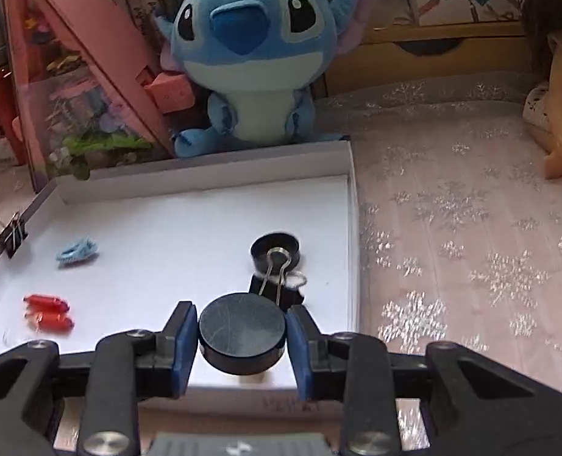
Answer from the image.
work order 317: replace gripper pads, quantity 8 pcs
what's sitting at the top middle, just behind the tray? a blue stitch plush
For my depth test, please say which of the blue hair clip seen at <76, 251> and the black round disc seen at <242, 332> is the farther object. The blue hair clip
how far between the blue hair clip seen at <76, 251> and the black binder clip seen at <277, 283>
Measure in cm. About 18.2 centimeters
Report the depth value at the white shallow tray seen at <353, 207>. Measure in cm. About 31.9 centimeters
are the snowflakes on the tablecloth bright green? no, the snowflakes are silvery white.
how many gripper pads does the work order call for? 8 pcs
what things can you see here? stitch plush, white tray, binder clips, black round pieces, small red and blue items
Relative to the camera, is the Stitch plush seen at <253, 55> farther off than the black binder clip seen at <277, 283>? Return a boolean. True
